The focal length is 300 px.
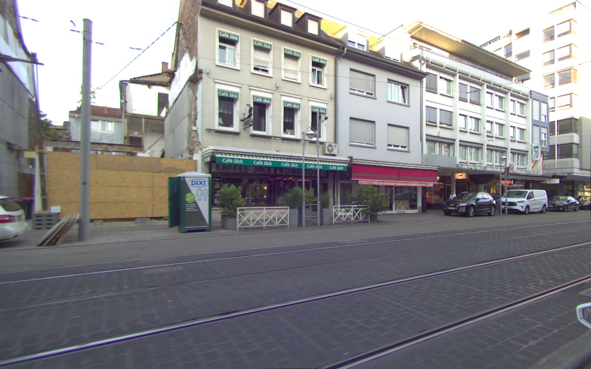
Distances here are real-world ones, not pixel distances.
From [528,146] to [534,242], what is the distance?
32.7 meters

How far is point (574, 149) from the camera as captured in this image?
41350 millimetres

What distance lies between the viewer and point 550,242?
8.26m

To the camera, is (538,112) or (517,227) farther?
(538,112)

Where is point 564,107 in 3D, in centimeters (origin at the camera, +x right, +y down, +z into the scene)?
(3600, -1026, 4082)

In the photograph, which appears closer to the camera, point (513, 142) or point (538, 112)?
point (513, 142)

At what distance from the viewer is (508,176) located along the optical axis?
30595 millimetres

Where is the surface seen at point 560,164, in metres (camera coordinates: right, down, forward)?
(35.73, -2.93, 41.16)

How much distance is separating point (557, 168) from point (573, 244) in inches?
1725

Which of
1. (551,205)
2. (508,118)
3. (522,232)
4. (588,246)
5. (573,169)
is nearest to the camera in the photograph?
(588,246)

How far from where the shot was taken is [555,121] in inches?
1657

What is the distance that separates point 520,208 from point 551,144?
26.0 metres

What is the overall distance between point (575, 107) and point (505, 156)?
907 inches

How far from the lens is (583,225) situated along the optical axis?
12399 mm

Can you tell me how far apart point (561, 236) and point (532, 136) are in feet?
105

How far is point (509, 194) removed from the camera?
2453cm

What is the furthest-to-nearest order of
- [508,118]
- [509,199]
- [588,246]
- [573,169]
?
[573,169]
[508,118]
[509,199]
[588,246]

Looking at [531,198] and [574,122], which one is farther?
[574,122]

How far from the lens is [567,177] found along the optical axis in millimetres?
40342

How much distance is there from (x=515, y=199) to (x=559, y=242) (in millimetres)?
18448

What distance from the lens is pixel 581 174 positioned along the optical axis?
122ft

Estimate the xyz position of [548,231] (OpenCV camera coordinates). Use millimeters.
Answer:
(8848, 1511, 10716)

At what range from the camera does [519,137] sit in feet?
111
